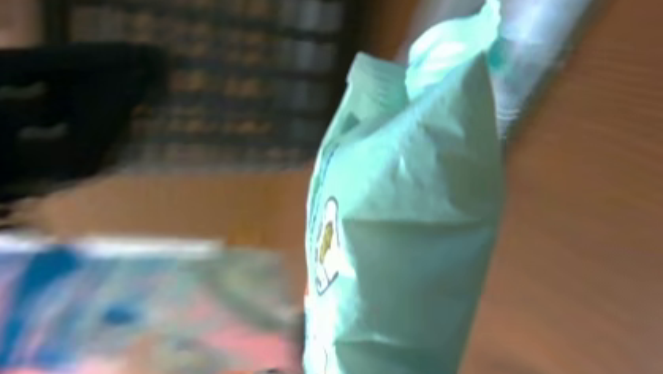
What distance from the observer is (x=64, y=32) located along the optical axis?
1.375 ft

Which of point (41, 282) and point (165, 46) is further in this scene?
point (41, 282)

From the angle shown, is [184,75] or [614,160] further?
[184,75]

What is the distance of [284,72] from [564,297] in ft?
1.118

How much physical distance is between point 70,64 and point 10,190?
0.066 meters

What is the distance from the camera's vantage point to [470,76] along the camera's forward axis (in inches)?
2.70

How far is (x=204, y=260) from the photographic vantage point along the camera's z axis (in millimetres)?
1013

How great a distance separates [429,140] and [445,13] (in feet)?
0.932

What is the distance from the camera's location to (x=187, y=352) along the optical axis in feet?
3.416

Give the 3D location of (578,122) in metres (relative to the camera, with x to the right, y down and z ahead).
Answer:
(0.108, -0.028, 0.218)

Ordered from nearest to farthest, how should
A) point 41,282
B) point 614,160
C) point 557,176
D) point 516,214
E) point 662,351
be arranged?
point 662,351
point 614,160
point 557,176
point 516,214
point 41,282

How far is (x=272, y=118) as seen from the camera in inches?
19.54

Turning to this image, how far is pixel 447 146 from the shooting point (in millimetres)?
67

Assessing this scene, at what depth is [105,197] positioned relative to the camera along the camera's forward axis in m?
0.917

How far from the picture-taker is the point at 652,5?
0.186m

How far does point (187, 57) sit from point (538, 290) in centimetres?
34.9

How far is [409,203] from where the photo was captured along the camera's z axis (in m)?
0.067

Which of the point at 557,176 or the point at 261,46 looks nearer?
the point at 557,176

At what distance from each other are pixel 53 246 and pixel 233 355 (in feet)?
1.299

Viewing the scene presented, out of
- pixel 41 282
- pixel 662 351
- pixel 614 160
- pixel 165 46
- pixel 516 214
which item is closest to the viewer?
pixel 662 351

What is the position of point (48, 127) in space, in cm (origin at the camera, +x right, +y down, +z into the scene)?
(-13.3, -2.7, 25.7)

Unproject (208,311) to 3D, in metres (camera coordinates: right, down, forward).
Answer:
(-0.243, 0.249, 1.033)

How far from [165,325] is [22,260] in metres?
0.273
